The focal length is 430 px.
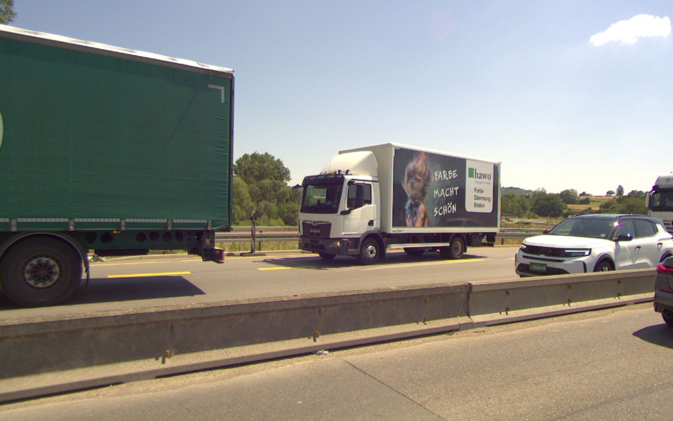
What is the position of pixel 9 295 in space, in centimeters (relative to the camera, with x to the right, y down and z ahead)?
(-539, 134, 709)

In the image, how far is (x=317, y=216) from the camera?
12.9 m

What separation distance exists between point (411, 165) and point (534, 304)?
767 cm

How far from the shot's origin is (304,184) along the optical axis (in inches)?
540

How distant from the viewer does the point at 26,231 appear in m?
6.55

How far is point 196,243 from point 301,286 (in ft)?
7.06

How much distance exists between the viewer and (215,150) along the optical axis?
770 cm

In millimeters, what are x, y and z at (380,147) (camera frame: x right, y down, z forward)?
(1375, -1868, 13394)

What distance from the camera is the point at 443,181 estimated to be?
14.7 metres

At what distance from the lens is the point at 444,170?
14679 millimetres

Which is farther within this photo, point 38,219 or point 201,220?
point 201,220

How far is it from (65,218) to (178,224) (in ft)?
5.44

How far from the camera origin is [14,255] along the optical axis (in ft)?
21.4

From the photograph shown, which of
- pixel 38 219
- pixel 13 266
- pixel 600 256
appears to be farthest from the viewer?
pixel 600 256

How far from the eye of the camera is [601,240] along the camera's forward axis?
8.88 meters

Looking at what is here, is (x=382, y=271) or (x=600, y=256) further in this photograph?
(x=382, y=271)

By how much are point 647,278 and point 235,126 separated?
6.64 metres

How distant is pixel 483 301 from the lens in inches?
234

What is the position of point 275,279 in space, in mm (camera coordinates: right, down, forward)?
(-1310, 1421, 9225)

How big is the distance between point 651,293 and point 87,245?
8.14m

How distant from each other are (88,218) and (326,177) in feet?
23.3

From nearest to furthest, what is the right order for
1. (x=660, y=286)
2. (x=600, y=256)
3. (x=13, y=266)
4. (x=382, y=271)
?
(x=660, y=286)
(x=13, y=266)
(x=600, y=256)
(x=382, y=271)

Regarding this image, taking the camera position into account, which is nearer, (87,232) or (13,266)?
(87,232)
